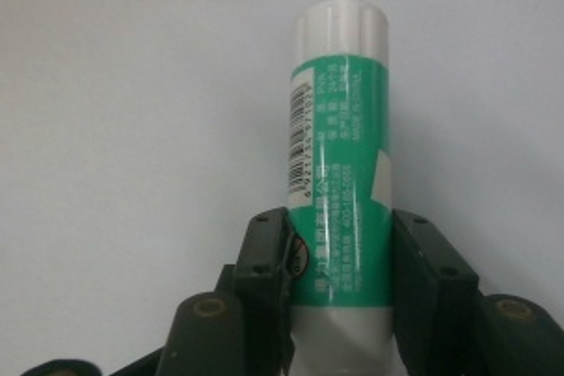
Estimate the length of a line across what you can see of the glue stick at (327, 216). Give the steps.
True span ≈ 2.4 cm
Opposite edges: (291, 217), (390, 216)
Span in pixels = √((390 - 291)² + (217 - 216)²) = 99 px
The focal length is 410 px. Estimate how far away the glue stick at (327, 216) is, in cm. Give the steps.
Distance = focal length · true span / span in pixels = 410 · 2.4 / 99 = 9.9 cm
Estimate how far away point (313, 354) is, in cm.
9.1
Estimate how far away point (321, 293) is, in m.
0.092
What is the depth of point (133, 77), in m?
0.155
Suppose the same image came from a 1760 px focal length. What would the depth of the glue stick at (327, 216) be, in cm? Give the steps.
Distance = focal length · true span / span in pixels = 1760 · 2.4 / 99 = 42.7 cm
